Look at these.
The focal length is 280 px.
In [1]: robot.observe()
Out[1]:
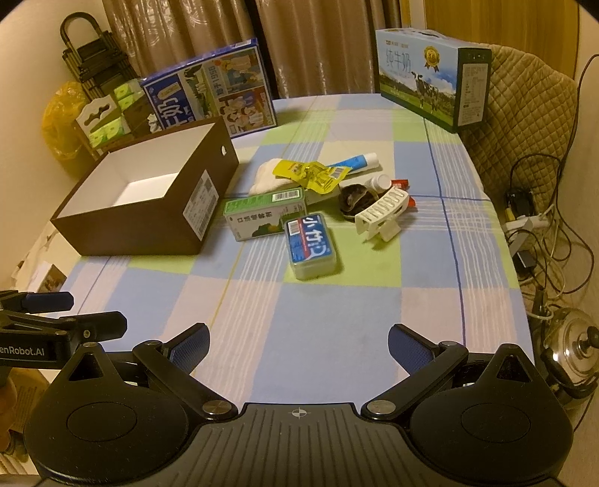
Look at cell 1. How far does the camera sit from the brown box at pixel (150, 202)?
Approximately 0.335 m.
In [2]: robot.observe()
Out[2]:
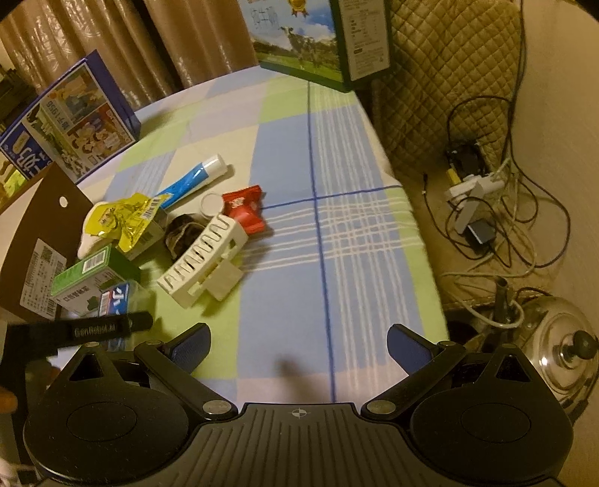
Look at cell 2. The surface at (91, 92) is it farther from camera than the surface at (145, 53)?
no
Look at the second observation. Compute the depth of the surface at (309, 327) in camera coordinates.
It's about 0.220 m away.
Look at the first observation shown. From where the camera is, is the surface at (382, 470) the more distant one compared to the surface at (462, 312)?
no
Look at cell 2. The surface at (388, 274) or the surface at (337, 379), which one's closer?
The surface at (337, 379) is the nearer one.
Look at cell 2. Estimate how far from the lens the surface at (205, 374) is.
Looks like 0.216 m.
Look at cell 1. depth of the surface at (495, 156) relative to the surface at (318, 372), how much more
The surface at (495, 156) is 0.371 m farther back.
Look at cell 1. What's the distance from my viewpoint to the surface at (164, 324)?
0.348 m or so.
